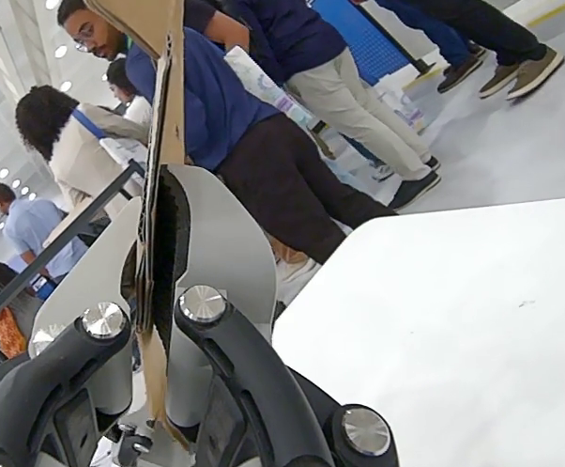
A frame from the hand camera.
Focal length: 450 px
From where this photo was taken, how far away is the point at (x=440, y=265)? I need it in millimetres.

The depth is 585 millimetres.

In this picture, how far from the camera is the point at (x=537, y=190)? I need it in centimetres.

About 186.7 centimetres.

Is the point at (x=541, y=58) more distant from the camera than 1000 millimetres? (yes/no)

yes

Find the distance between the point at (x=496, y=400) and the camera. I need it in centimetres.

Its depth is about 40.2 centimetres.

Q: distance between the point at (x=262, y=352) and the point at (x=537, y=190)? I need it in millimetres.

About 2019 millimetres, straight-line.

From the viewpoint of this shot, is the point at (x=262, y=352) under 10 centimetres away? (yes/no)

yes

